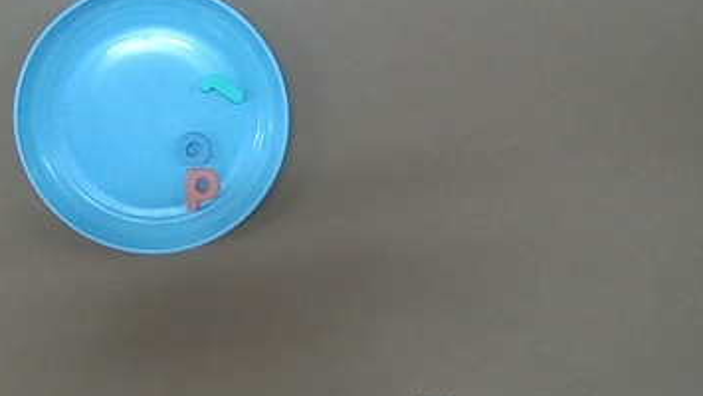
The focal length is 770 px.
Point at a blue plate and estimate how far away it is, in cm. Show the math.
Location: (76, 139)
Edges: (14, 117), (290, 117)
Span in the image = 290 − 14 = 276 px
True span ≈ 19.8 cm
Depth = focal length × true span / span in the image = 770 × 19.8 / 276 = 55.2 cm
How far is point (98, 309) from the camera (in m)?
0.594
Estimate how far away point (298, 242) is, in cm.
59.2
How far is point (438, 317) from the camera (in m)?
0.602
